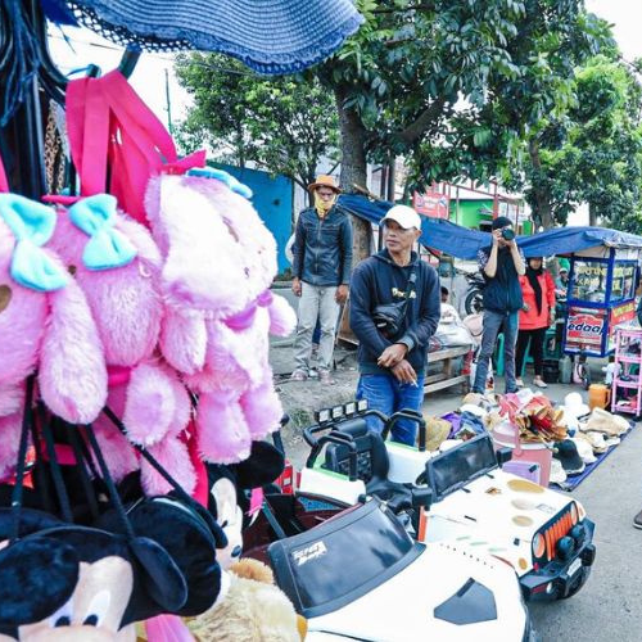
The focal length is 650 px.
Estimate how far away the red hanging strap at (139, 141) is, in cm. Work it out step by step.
Edges: (76, 79), (178, 175)
Physical size ≈ 29.9 cm
Size in pixels = √((178 − 76)² + (175 − 79)²) = 140 px
Depth = focal length × physical size ÷ size in pixels = 650 × 29.9 ÷ 140 = 138.8 cm
